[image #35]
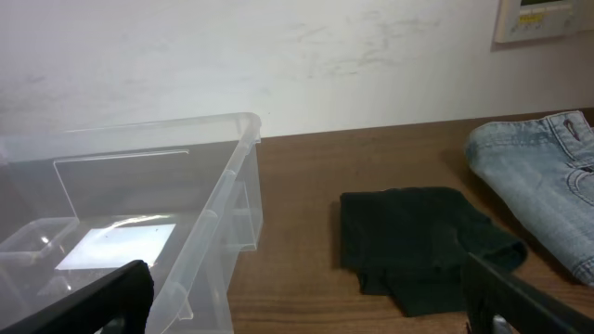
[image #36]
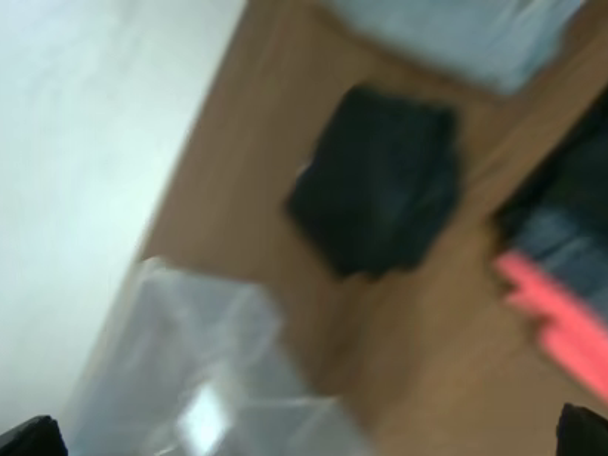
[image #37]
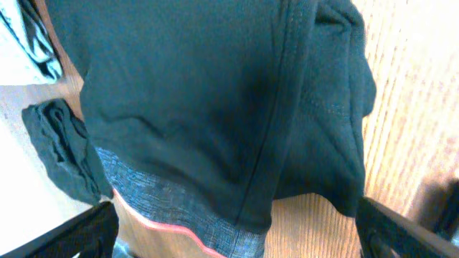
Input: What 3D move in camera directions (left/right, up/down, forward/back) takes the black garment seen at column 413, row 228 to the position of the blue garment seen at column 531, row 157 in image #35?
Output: Right: 167 millimetres, up: 73 millimetres and forward: 59 millimetres.
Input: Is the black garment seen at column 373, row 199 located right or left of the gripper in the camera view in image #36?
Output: Right.
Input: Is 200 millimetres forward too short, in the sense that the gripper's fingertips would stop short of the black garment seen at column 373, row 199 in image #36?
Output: Yes.
